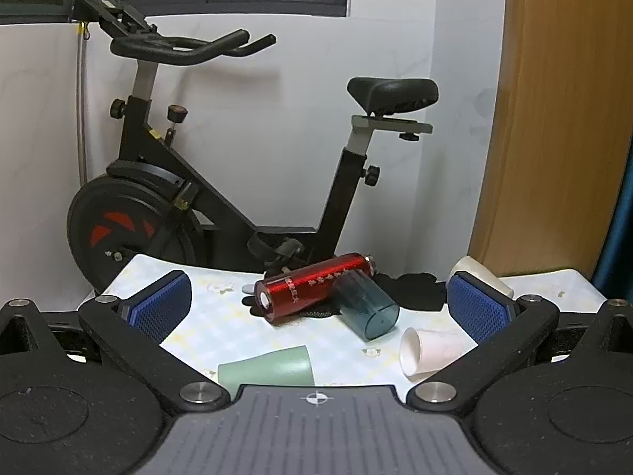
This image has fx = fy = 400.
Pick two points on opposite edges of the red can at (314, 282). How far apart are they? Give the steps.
True size ≈ 5.4 cm
Edges: (308, 265), (321, 300)
Apparent size = sqrt((321 - 308)^2 + (300 - 265)^2) = 37 px
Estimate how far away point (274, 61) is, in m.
1.126
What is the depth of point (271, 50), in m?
1.115
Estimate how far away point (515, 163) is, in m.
0.625
